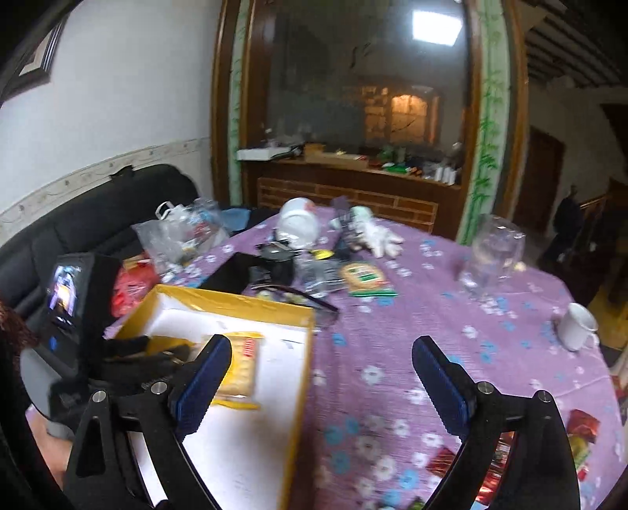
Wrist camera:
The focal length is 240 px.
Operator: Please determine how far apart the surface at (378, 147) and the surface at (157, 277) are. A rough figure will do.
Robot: ~128 centimeters
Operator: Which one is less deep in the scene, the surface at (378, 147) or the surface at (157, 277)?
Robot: the surface at (157, 277)
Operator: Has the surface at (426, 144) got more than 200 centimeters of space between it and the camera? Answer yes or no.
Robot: no
